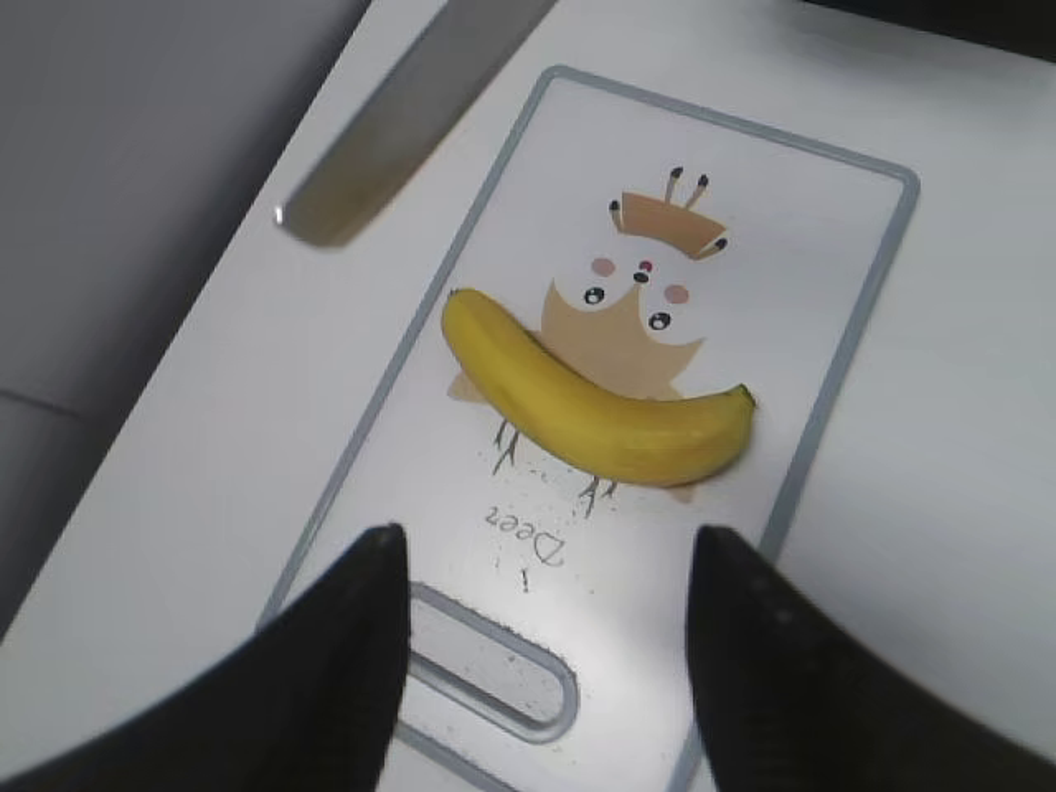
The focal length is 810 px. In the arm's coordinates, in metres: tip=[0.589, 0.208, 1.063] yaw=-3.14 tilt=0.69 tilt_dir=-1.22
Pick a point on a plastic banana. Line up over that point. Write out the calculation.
Plastic banana: pixel (632, 441)
Where the gripper would land: (700, 605)
Gap right in the image: about -0.023 m
Gap up in the image: about 0.069 m
Image right, in the arm's axes = (cos(yaw), sin(yaw)) = (cos(-3.14), sin(-3.14)) = (-1.000, -0.002)
Image up, in the arm's axes = (-sin(yaw), cos(yaw)) = (0.002, -1.000)
Move = gap right * image right + gap up * image up = -0.023 * (-1.000, -0.002) + 0.069 * (0.002, -1.000) = (0.023, -0.069) m
New position = tip + move = (0.589, 0.208) + (0.023, -0.069) = (0.612, 0.139) m
Distance to move = sqrt(0.023^2 + (-0.069)^2) = 0.073 m
Lined up already (within 0.02 m)? 0.073 >= 0.02, so no
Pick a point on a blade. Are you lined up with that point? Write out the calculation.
Blade: pixel (317, 210)
Where the gripper would land: (700, 605)
Gap right in the image: about -0.210 m
Gap up in the image: about 0.220 m
Image right, in the arm's axes = (cos(yaw), sin(yaw)) = (cos(-3.14), sin(-3.14)) = (-1.000, -0.002)
Image up, in the arm's axes = (-sin(yaw), cos(yaw)) = (0.002, -1.000)
Move = gap right * image right + gap up * image up = -0.210 * (-1.000, -0.002) + 0.220 * (0.002, -1.000) = (0.210, -0.220) m
New position = tip + move = (0.589, 0.208) + (0.210, -0.220) = (0.799, -0.012) m
Distance to move = sqrt(0.210^2 + (-0.220)^2) = 0.304 m
Lined up (within 0.02 m)? 0.304 >= 0.02, so no
